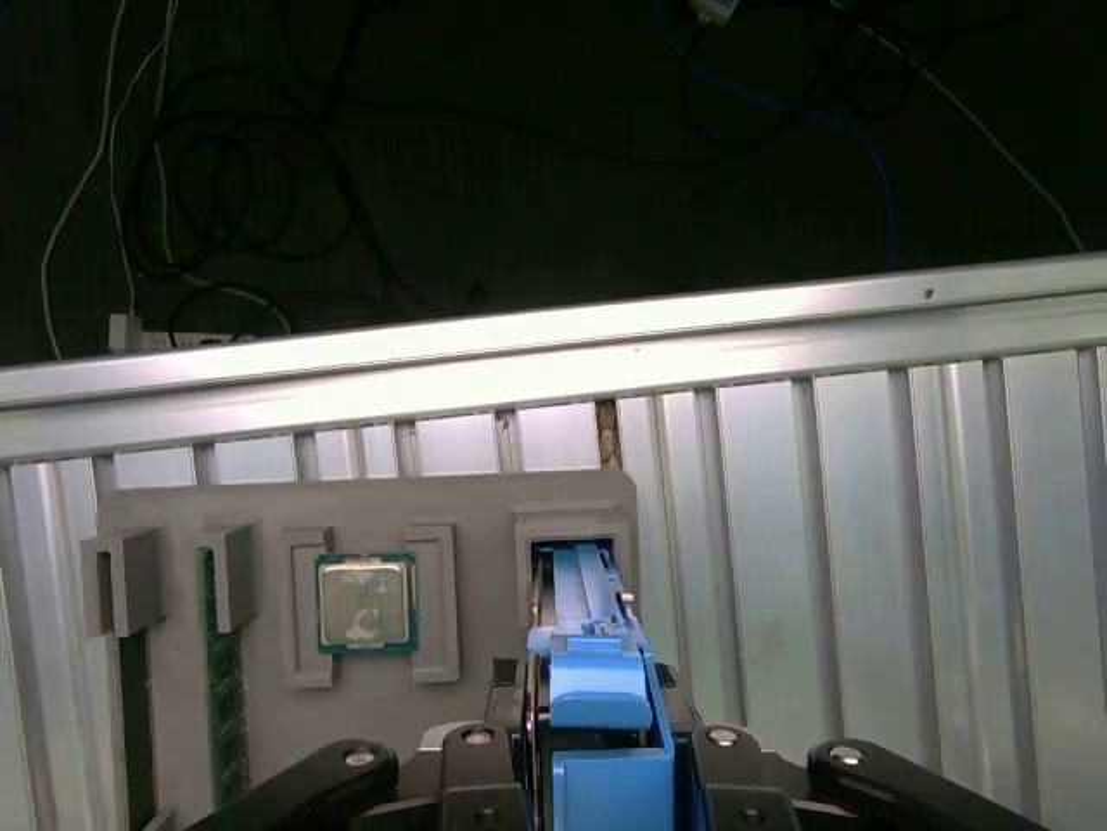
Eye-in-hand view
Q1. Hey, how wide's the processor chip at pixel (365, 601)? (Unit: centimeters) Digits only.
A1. 3.6

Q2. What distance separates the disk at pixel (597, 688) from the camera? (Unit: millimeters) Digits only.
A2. 120

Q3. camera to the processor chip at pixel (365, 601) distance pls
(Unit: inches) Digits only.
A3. 9.8

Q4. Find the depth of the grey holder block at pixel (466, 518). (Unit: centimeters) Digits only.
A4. 26.1

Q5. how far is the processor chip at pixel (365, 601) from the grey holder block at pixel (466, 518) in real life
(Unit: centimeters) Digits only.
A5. 4.7

